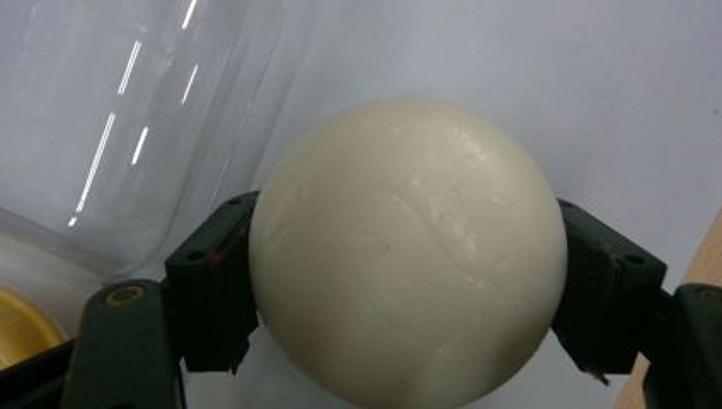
Q1. what is distance of the spot at pixel (687, 256) to the camera
Use centimeters. Number only.
A1. 10.6

Q2. what is distance of the spot at pixel (126, 181) to the camera
Use centimeters. Number only.
A2. 10.7

Q3. what is distance of the spot at pixel (366, 167) to the camera
Use centimeters. Number only.
A3. 5.9

Q4. what is distance of the spot at pixel (33, 309) to the camera
Use centimeters. Number only.
A4. 7.8

Q5. what is distance of the spot at pixel (373, 201) to the camera
Use centimeters. Number only.
A5. 5.9

Q6. what is distance of the spot at pixel (653, 89) to the camera
Use centimeters. Number only.
A6. 10.1

Q7. The spot at pixel (567, 50) — depth, in centimeters? Number only.
A7. 10.0

